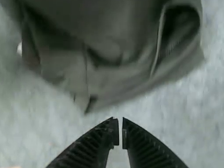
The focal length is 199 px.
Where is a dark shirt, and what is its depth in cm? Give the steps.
Location: (112, 46)
Opposite edges: (18, 53), (202, 53)
Size in pixels = 202 - 18 = 184 px
Physical size ~ 18.6 cm
Distance = focal length * physical size / size in pixels = 199 * 18.6 / 184 = 20.1 cm
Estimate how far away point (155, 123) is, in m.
0.23
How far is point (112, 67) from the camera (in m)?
0.21
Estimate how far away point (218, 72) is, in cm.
22.1
